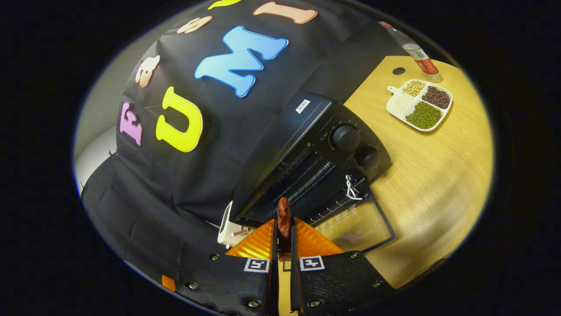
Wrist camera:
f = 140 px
The camera is separated from the spot at pixel (385, 90) by 11.1 in.
Judging by eye, the oven door @ (357, 226) is 7.7 in from the camera.
For the spot at pixel (200, 251) versus the spot at pixel (247, 123), the deeper object is the spot at pixel (200, 251).
